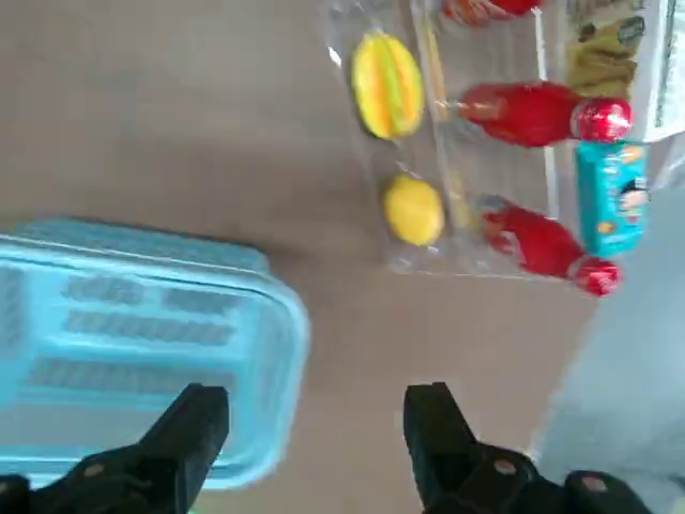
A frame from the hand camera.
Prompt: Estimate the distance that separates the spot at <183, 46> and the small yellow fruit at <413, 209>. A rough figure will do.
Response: 30 centimeters

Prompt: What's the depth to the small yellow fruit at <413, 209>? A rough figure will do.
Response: 48 centimeters

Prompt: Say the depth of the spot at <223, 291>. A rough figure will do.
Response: 34 centimeters

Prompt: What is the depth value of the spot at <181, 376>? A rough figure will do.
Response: 51 centimeters

